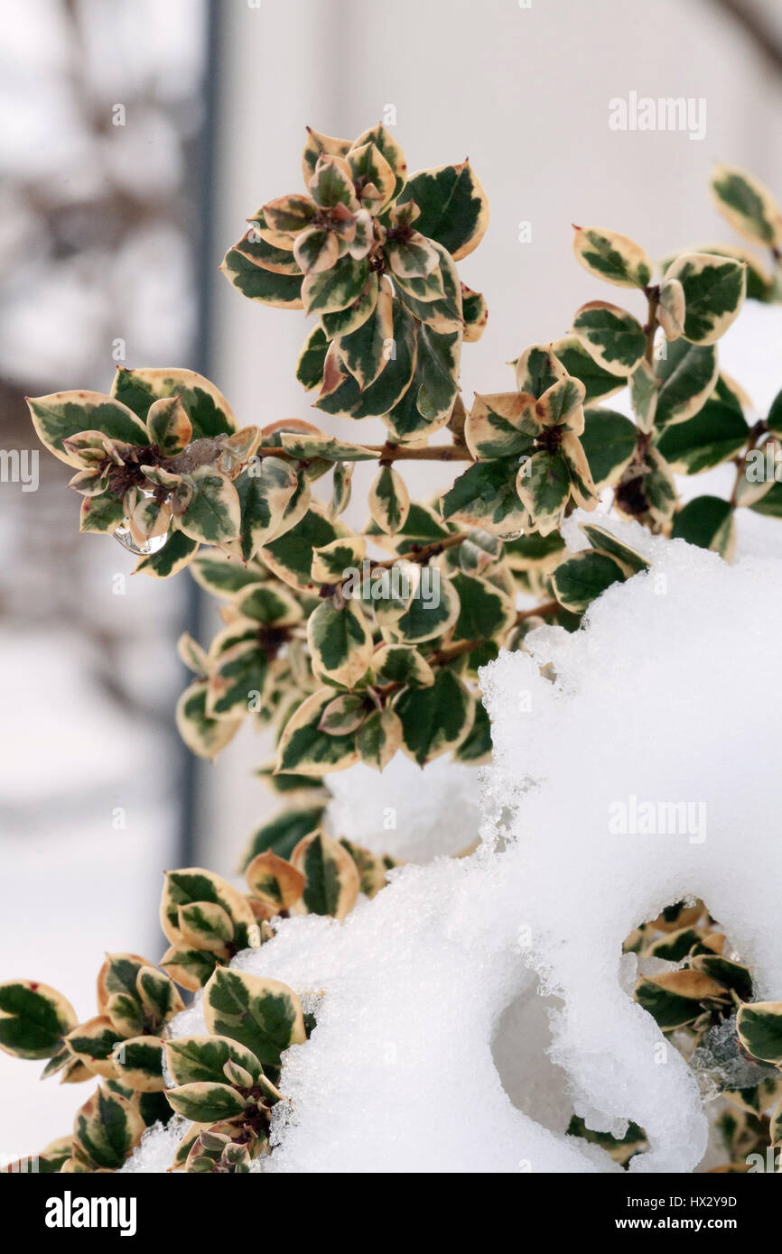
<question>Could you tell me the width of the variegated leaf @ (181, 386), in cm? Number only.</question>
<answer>1.4</answer>
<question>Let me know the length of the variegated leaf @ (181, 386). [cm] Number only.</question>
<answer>2.8</answer>
